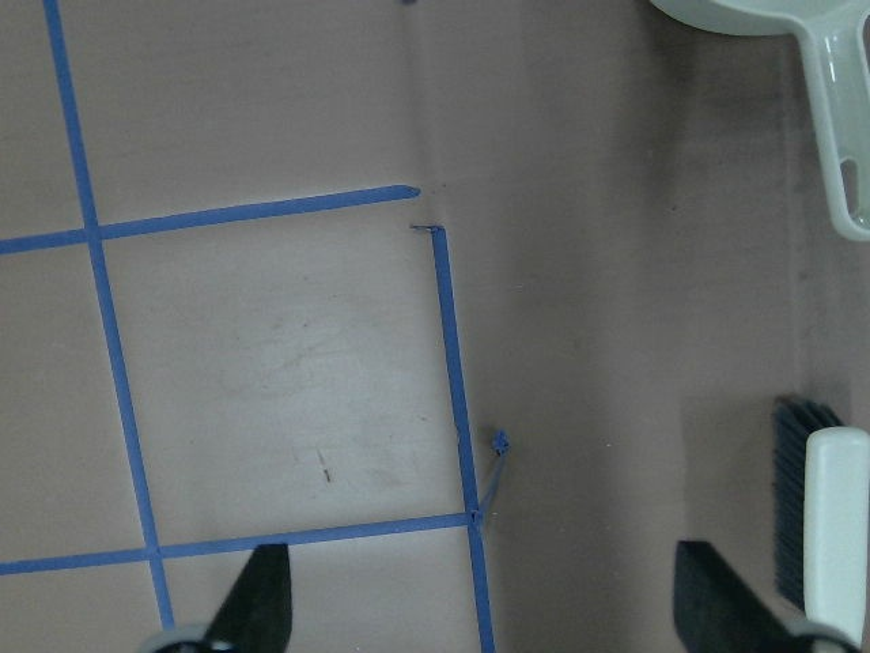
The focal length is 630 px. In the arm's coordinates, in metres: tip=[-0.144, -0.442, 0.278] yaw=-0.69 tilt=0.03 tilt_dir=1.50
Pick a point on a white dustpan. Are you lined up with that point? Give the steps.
White dustpan: at (825, 26)
Where the gripper would land: (467, 374)
Error right in the picture ≈ 0.205 m
Error up in the picture ≈ 0.206 m
Picture right, in the arm's axes = (cos(yaw), sin(yaw)) = (cos(-0.69), sin(-0.69)) = (0.771, -0.637)
Picture up, in the arm's axes = (-sin(yaw), cos(yaw)) = (0.637, 0.771)
Move = error right · picture right + error up · picture up = 0.205 · (0.771, -0.637) + 0.206 · (0.637, 0.771) = (0.289, 0.028) m
Goal = tip + move = (-0.144, -0.442) + (0.289, 0.028) = (0.145, -0.414) m
Length of the move = √(0.289² + 0.028²) = 0.290 m
Lined up (within 0.02 m)? 0.290 ≥ 0.02, so no
